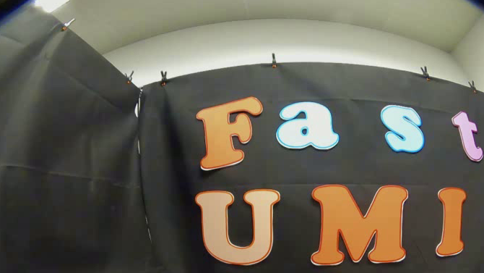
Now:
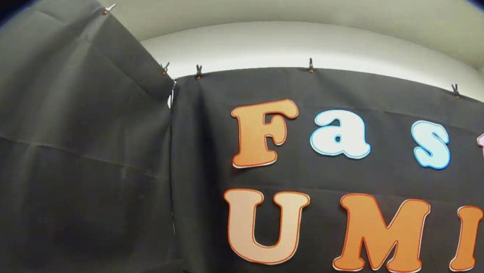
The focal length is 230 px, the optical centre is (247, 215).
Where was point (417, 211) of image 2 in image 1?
[395, 197]
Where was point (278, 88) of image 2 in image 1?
[242, 86]
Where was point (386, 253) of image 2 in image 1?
[365, 244]
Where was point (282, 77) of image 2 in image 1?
[245, 75]
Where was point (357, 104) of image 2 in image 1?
[323, 95]
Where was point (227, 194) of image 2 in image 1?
[198, 197]
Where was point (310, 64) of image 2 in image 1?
[273, 59]
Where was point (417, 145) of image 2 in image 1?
[388, 130]
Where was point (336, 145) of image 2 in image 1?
[304, 138]
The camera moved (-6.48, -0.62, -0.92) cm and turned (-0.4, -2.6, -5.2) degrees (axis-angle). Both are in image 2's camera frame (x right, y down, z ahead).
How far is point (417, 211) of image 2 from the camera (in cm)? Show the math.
Match in image 1: (395, 197)
Lens distortion: too large to triangulate
Depth by eye ≈ 68.3 cm
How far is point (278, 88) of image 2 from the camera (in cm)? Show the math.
Match in image 1: (242, 86)
Lens distortion: too large to triangulate
Depth by eye ≈ 86.3 cm
